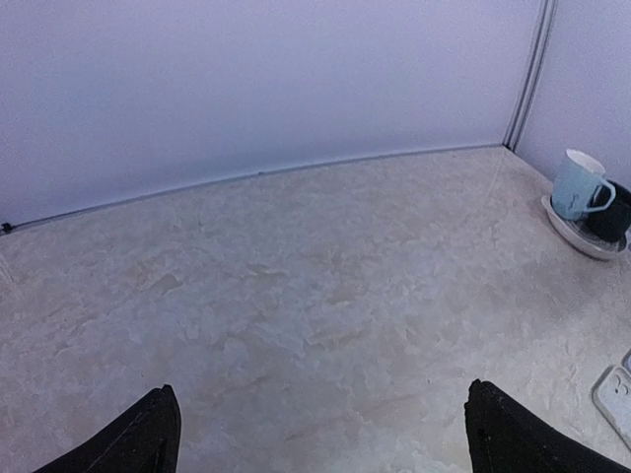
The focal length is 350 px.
The pale blue mug seen at (x=582, y=185) is at a depth of four hundred fifty-nine millimetres.
In camera coordinates, point (x=96, y=86) has a depth of four hundred one millimetres.
Between the small dish seen at (x=576, y=236) and point (x=512, y=457), the one closer to the camera is point (x=512, y=457).
The depth of point (x=375, y=304) is three hundred ninety-eight millimetres.
The distance from the camera to point (x=480, y=116) is seven hundred six millimetres.
In camera coordinates, point (x=231, y=336) has a depth of three hundred fifty-one millimetres.
